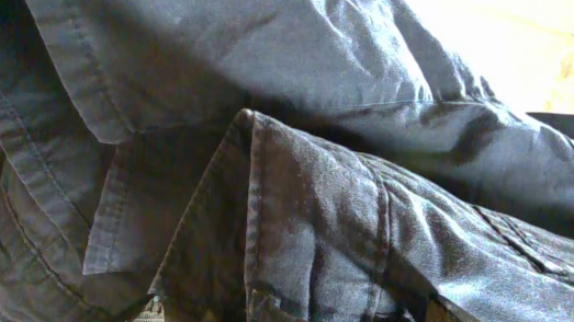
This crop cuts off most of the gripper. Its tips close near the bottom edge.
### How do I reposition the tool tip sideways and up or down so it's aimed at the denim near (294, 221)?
right: 0.0 cm, up: 1.7 cm

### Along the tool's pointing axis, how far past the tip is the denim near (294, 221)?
1.8 cm

